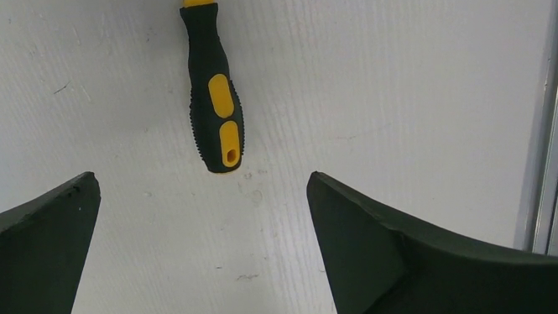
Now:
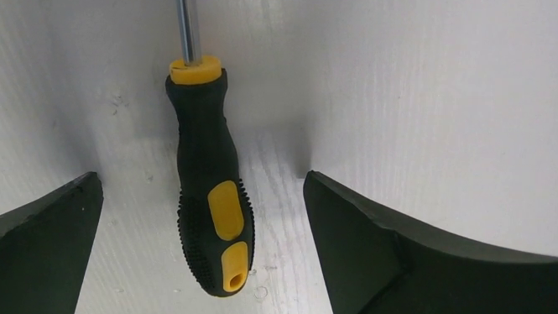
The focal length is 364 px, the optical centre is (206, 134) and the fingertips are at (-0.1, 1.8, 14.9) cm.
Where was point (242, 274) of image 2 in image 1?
[235, 151]
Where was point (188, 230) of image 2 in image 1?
[197, 114]
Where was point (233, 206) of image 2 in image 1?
[225, 93]
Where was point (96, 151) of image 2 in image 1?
[136, 69]
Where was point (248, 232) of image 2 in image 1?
[238, 116]
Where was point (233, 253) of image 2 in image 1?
[227, 129]
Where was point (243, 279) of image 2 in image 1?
[238, 157]
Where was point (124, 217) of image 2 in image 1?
[154, 125]
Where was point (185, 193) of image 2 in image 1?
[193, 87]
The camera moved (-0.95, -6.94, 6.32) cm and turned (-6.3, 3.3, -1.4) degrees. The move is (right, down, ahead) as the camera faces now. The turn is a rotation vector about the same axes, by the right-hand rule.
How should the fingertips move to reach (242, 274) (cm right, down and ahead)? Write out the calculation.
Same point in image 1: (235, 151)
Lens distortion: small
Corrected for the turn = (235, 151) rotated by (6.3, -3.3, 1.4) degrees = (214, 111)
Shift in y = 111 - 274 = -163 px
Pixels from centre = 111 - 134 = -23 px
Depth = (focal length × move down - pixels from centre × move ahead) / shift = (364 × (-6.94) - (-23) × 6.32) / (-163) = (-2526.16 - (-145.36)) / (-163) = -2380.8 / (-163) = 14.6 cm
Right of the camera = (x - centre x) × depth / focal length = (242 - 206) × 14.6 / 364 = 1.4 cm
Down from the camera = (y - centre y) × depth / focal length = (274 - 134) × 14.6 / 364 = 5.6 cm
From the fingertips = (right, down, depth) - fingertips = (1.4, 5.6, 14.6) - (-0.1, 1.8, 14.9) = (1.5, 3.8, -0.3) cm
If I closed now, would that point be between the fingertips? no
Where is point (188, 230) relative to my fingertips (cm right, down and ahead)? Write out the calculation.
Same point in image 1: (197, 114)
Lens distortion: small
Corrected for the turn = (197, 114) rotated by (6.3, -3.3, 1.4) degrees = (177, 73)
Shift in y = 73 - 230 = -157 px
Pixels from centre = 73 - 134 = -61 px
Depth = (focal length × move down - pixels from centre × move ahead) / shift = (364 × (-6.94) - (-61) × 6.32) / (-157) = (-2526.16 - (-385.52)) / (-157) = -2140.64 / (-157) = 13.6 cm
Right of the camera = (x - centre x) × depth / focal length = (188 - 206) × 13.6 / 364 = -0.7 cm
Down from the camera = (y - centre y) × depth / focal length = (230 - 134) × 13.6 / 364 = 3.6 cm
From the fingertips = (right, down, depth) - fingertips = (-0.7, 3.6, 13.6) - (-0.1, 1.8, 14.9) = (-0.6, 1.8, -1.3) cm
If I closed now, would that point be between the fingertips? yes
